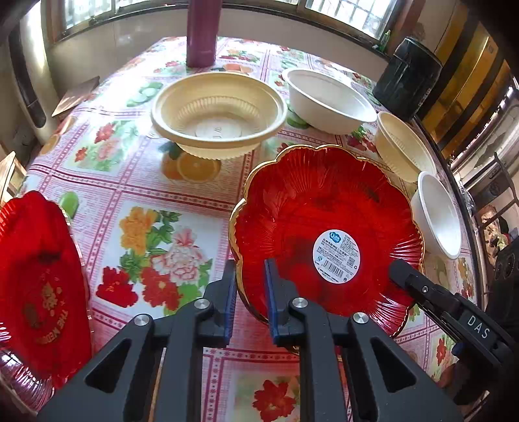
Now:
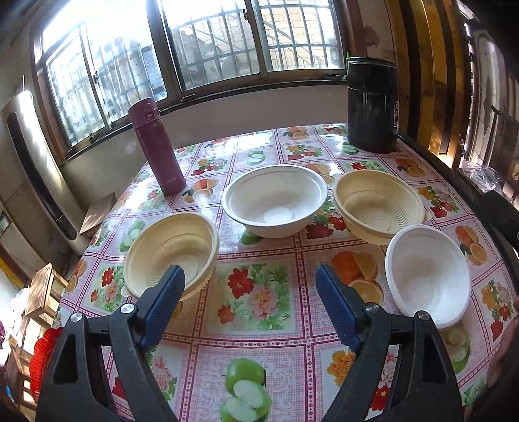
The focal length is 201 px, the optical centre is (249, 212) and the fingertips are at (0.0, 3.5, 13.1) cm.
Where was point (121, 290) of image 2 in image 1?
[125, 144]
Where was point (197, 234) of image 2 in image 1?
[244, 100]
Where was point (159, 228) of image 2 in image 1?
[199, 82]
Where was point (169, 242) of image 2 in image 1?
[206, 100]
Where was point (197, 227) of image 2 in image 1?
[249, 93]
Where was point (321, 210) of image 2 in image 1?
[357, 130]
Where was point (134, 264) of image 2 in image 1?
[162, 109]
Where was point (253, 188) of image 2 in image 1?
[303, 83]
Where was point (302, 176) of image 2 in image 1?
[349, 95]
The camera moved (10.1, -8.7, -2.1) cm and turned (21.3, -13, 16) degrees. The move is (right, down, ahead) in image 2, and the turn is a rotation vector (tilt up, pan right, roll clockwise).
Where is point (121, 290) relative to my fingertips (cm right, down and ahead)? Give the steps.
Match in image 1: (125, 144)
Lens distortion: too large to triangulate
Depth by eye ~ 25.5 cm
Right of the camera ~ -20.5 cm
Down from the camera ~ 12.3 cm
Offset = (right, down, depth) - fingertips = (-20.5, 12.3, 25.5) - (0.0, 3.5, 13.1) = (-20.5, 8.8, 12.4) cm
Between the fingers? no
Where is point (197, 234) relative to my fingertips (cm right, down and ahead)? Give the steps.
Match in image 1: (244, 100)
Lens distortion: large, but it has little effect on this depth
With the camera's turn undone = (244, 100) rotated by (-21.3, 13, -16) degrees = (270, 182)
Parallax in x = 270 - 197 = 73 px
Pixels from centre = 270 - 249 = 21 px
Depth = (focal length * move right - pixels from centre * move ahead) / parallax = (201 * 10.1 - 21 * (-2.1)) / 73 = (2030.1 - (-44.1)) / 73 = 2074.2 / 73 = 28.4 cm
Right of the camera ~ -7.5 cm
Down from the camera ~ 3.2 cm
Offset = (right, down, depth) - fingertips = (-7.5, 3.2, 28.4) - (0.0, 3.5, 13.1) = (-7.5, -0.3, 15.3) cm
Between the fingers? no
